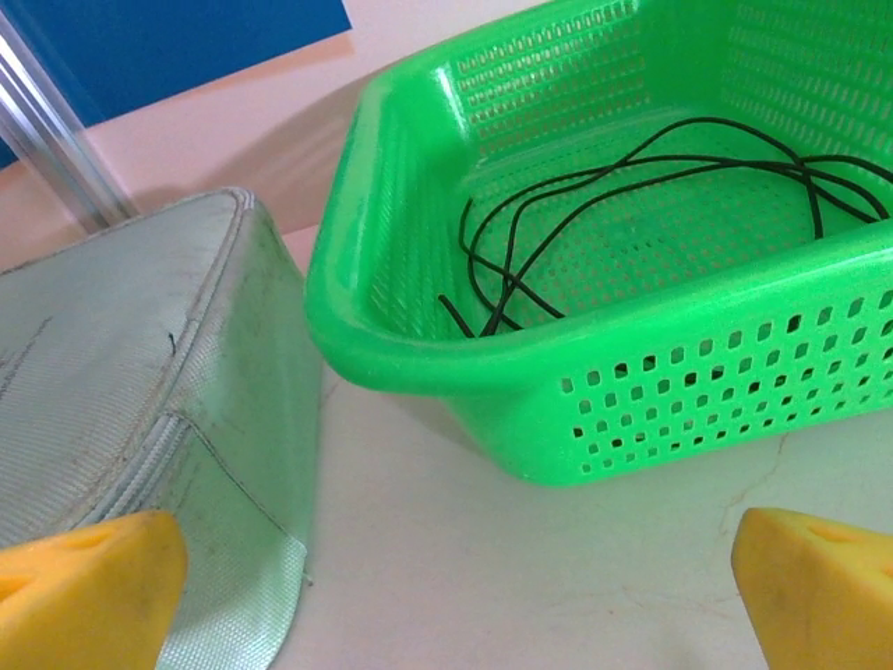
Which way, and how far, should the hand shift sideways to be centered on the grey-green zipped pouch at (126, 405)?
left: 4.0 inches
What is the distance between the camera and the grey-green zipped pouch at (126, 405)?
about 6.6 inches
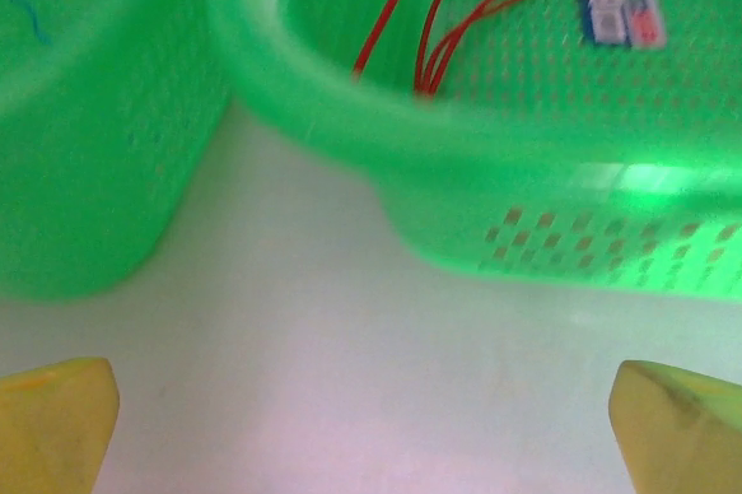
Which way, and how far, should the hand shift sideways to be centered on the small label at (616, 13)?
right: 4.7 inches
What is the distance between the camera and the small label at (616, 13)?
about 9.2 inches
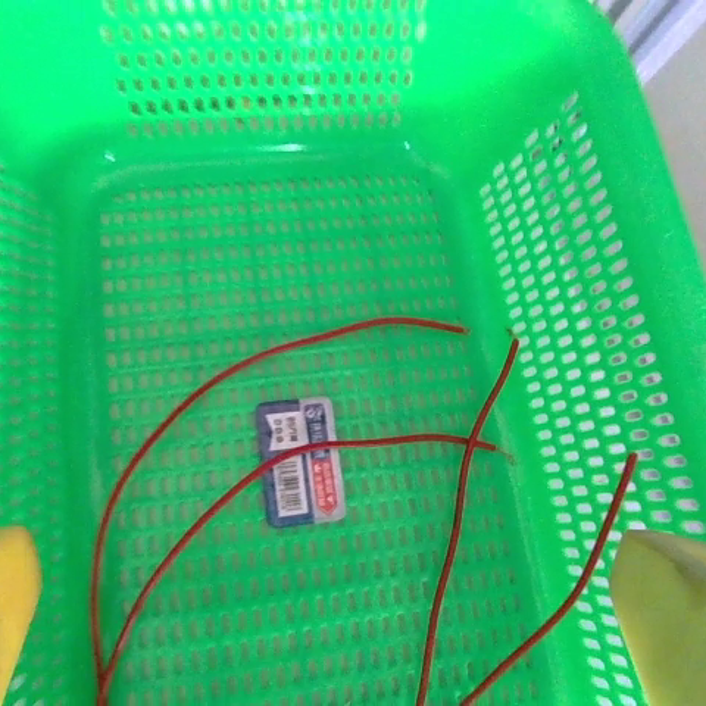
Which way, and how far, should the hand shift sideways to be centered on the label sticker at (302, 464)?
left: 0.4 inches
What is the distance between the camera and the label sticker at (302, 464)?
about 10.0 inches
